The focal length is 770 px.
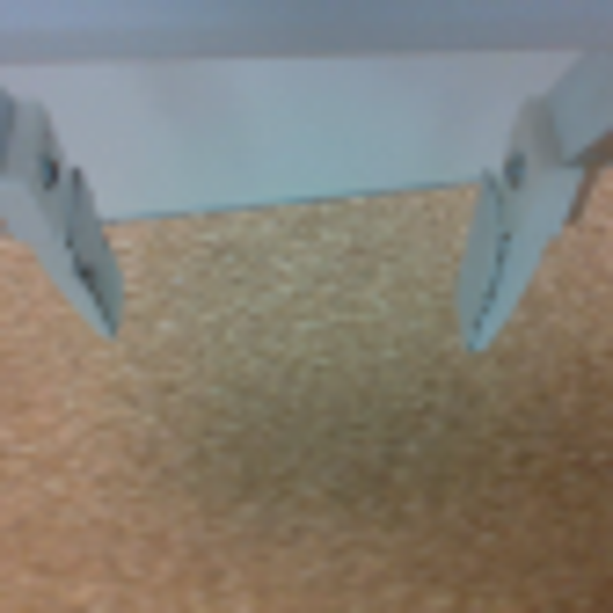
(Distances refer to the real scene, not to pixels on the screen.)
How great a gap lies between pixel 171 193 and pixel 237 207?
0.032 metres

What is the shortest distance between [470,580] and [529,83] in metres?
0.206

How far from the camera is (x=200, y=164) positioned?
354 mm

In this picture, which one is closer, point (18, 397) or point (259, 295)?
point (18, 397)

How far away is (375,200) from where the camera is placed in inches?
14.55

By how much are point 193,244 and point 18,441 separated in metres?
0.115

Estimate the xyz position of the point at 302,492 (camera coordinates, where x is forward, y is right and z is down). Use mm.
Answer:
(284, -4, 68)

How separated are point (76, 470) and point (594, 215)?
0.254 metres

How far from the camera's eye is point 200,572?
26.9 cm

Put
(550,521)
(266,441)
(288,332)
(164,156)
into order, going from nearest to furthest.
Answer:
(550,521) < (266,441) < (288,332) < (164,156)

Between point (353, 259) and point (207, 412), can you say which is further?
point (353, 259)

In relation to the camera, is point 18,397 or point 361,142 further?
point 361,142

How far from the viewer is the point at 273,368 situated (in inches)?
12.41

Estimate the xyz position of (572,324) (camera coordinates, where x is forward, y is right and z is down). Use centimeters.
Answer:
(32.4, 10.9, 0.7)

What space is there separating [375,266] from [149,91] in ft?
0.403

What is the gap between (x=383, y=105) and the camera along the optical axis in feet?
1.109

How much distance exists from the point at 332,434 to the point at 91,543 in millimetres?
96

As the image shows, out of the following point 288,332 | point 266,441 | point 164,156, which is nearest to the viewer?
point 266,441

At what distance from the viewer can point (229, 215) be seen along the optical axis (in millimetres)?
367

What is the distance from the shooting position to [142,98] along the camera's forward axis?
32.7cm

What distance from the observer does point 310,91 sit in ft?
1.084

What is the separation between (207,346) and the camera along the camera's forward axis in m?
0.323

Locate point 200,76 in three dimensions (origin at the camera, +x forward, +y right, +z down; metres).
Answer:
(0.321, -0.047, -0.097)
